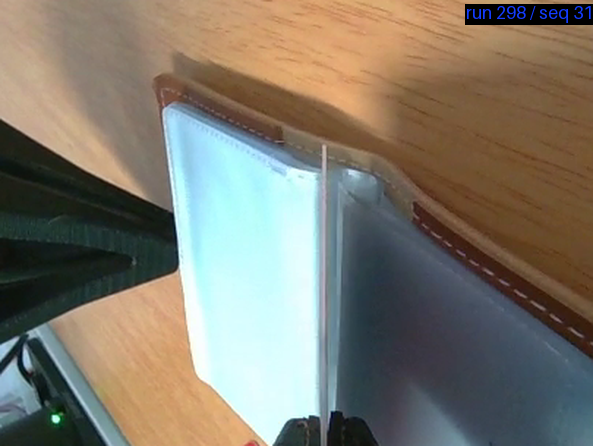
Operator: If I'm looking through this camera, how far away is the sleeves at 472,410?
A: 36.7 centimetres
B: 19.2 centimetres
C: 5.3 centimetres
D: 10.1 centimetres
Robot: D
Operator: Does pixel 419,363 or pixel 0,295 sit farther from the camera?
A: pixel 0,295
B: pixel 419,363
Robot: A
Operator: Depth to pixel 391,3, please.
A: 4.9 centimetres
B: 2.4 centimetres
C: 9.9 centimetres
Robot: C
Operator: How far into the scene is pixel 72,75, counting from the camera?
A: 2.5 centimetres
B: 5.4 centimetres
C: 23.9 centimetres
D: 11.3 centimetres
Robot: C
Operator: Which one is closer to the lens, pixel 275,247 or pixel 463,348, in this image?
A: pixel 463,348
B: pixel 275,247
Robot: A
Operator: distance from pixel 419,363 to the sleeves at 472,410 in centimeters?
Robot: 1.3 centimetres
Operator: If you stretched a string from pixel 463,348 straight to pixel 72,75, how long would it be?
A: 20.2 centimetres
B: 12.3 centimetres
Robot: A
